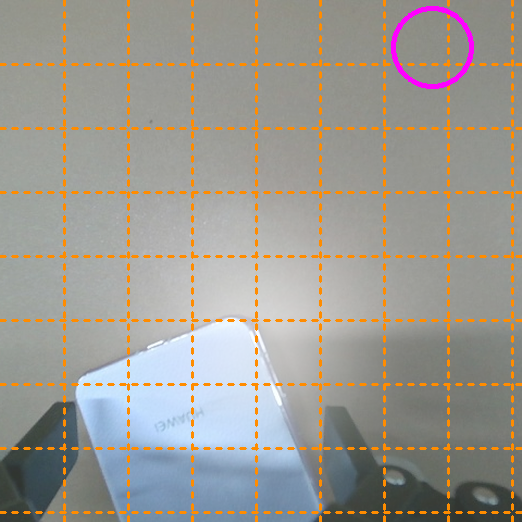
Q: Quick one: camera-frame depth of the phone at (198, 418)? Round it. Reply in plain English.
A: The distance from the camera to the phone at (198, 418) is 0.15 m.
